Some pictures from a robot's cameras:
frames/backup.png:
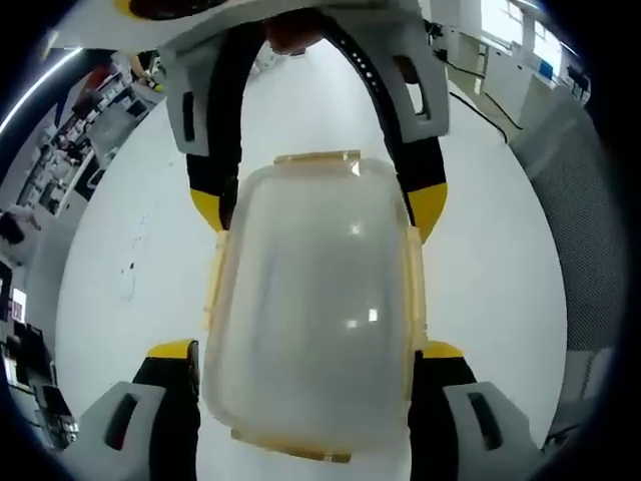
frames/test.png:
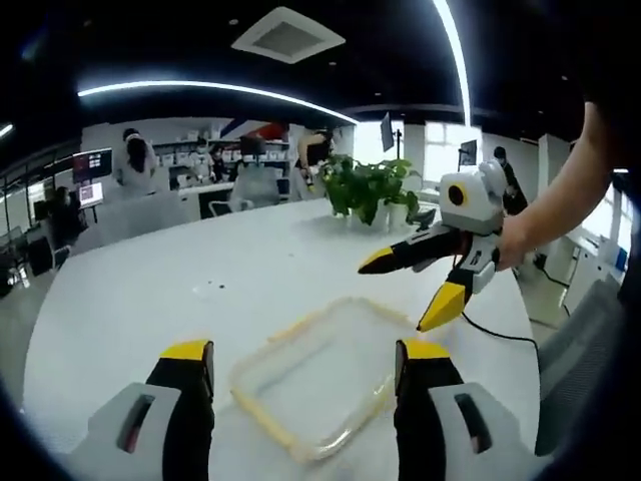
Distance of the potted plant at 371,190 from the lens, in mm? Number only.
674

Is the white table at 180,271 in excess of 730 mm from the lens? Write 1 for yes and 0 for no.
0

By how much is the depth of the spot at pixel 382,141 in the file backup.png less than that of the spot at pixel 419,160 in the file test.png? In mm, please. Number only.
4491

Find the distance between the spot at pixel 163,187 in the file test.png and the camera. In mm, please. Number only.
2400

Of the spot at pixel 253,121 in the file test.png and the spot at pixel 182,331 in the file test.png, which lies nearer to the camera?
spot at pixel 182,331 in the file test.png

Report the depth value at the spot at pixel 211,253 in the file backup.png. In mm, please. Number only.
215

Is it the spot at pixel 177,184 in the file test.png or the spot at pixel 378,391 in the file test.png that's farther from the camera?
spot at pixel 177,184 in the file test.png

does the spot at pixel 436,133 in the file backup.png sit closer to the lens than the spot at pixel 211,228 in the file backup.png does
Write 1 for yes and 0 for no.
1

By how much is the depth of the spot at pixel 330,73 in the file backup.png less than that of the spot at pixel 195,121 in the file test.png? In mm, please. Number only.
3583

